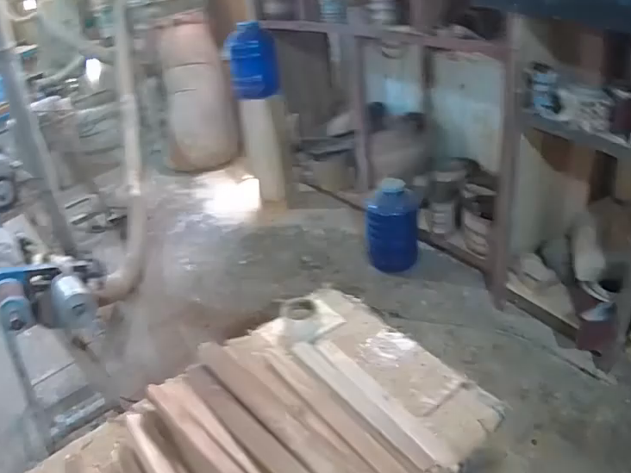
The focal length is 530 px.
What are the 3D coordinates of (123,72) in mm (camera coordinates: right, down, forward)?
(-1476, -1339, 3843)

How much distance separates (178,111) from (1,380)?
2241 mm

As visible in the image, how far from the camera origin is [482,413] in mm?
971

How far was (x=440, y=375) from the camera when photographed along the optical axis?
1.056 m

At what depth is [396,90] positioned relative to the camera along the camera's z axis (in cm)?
296.0

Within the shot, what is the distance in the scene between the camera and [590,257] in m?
1.975

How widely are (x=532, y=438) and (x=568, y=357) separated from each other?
41.0 centimetres

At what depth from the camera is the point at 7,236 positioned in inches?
63.52

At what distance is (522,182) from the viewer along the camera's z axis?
83.07 inches

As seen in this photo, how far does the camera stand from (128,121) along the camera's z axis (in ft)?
11.587

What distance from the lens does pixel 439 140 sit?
2.791 meters

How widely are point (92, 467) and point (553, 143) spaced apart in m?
1.962

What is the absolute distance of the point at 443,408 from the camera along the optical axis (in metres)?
0.983

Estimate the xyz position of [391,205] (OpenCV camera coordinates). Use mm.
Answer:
(344, -147, 2427)

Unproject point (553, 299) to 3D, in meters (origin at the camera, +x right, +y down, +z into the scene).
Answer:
(1.004, 0.236, 2.083)
